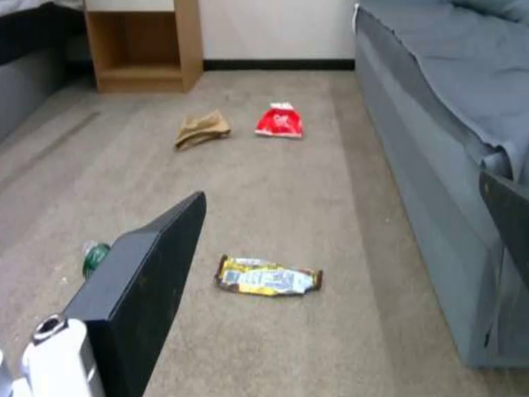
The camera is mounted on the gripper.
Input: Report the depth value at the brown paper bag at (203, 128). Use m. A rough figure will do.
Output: It's roughly 1.15 m from the lens.
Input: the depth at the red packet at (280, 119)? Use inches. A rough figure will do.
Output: Its depth is about 47 in.
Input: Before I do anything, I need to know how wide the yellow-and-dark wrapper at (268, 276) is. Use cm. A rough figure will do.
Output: I'd estimate 6 cm.
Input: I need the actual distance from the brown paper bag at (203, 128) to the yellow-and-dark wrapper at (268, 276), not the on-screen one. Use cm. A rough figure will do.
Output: Roughly 61 cm in a straight line.
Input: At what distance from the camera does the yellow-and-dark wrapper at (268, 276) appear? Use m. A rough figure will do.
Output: Looks like 0.67 m.
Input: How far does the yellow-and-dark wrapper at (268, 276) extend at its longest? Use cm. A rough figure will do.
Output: close to 21 cm
